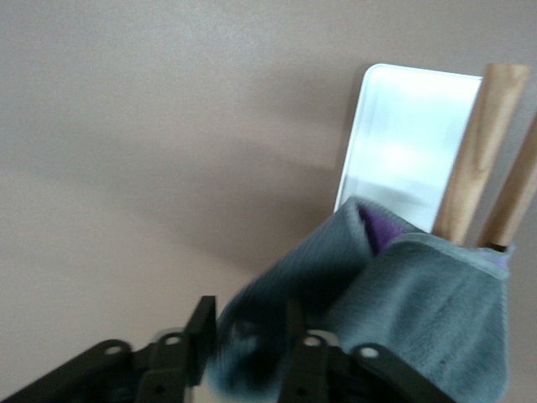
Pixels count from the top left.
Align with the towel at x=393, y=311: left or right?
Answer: right
